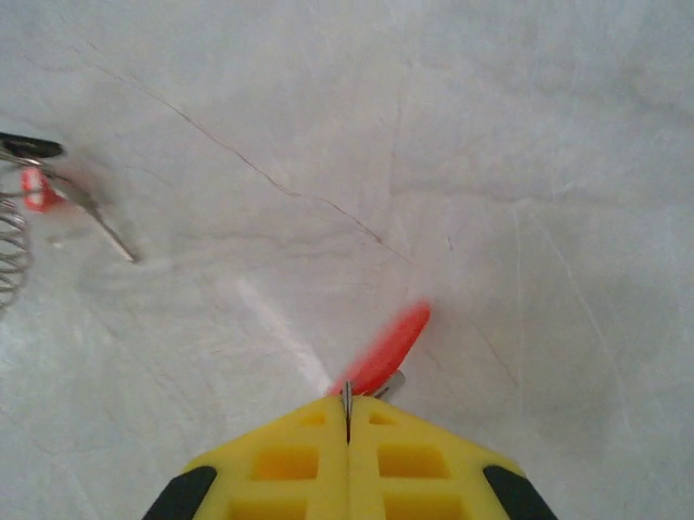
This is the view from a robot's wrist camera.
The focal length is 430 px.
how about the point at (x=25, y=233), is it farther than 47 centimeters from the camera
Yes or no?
no
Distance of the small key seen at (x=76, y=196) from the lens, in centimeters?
19.4 centimeters
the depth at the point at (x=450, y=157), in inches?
5.2 inches
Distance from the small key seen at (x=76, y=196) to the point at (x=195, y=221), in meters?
0.069 meters
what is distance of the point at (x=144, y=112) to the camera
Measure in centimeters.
18.0 centimeters
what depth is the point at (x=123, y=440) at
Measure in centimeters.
19.0 centimeters
